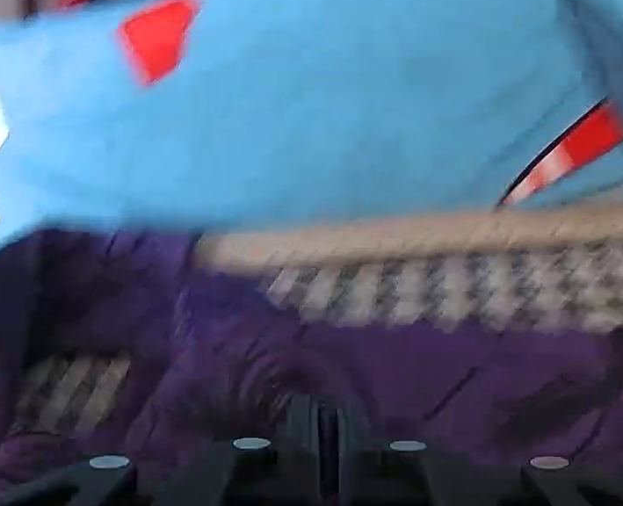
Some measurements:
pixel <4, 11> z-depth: 180.3 cm
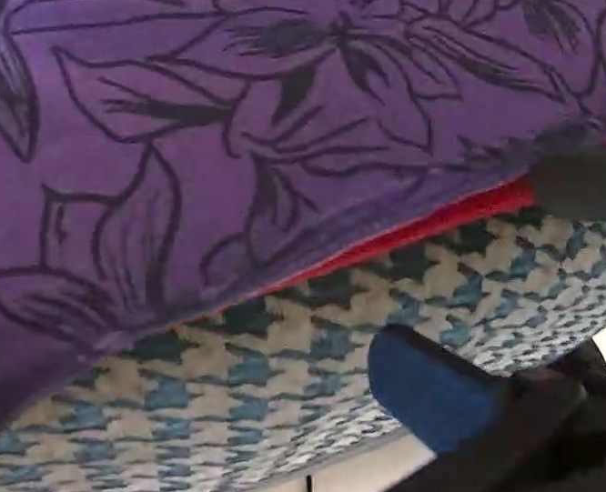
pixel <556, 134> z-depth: 19.2 cm
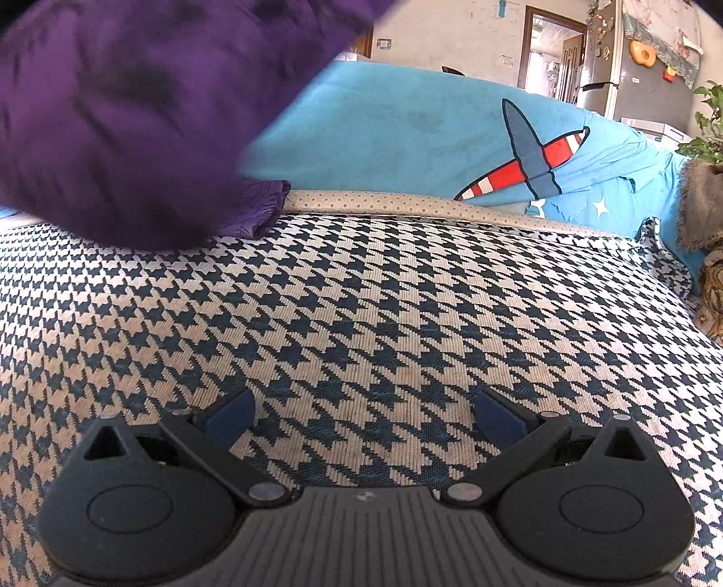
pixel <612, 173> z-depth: 31.5 cm
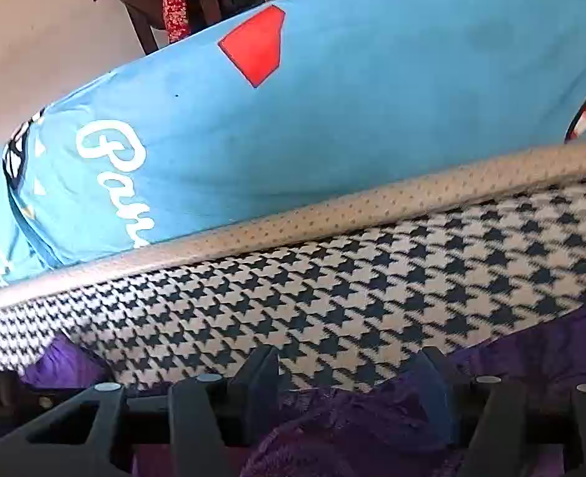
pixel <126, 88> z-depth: 39.6 cm
